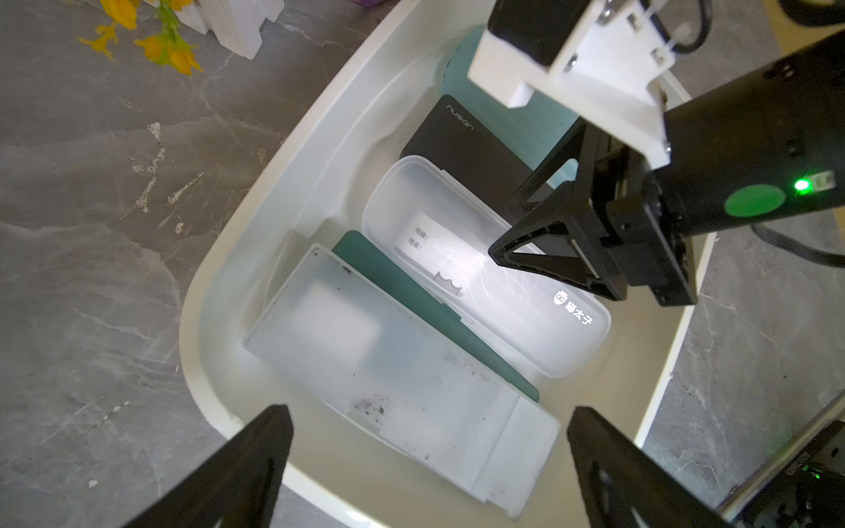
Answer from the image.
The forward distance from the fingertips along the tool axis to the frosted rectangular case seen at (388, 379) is 0.07 m.
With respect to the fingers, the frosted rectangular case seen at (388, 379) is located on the left.
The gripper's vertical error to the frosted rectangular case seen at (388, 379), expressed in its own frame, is 0.06 m down.
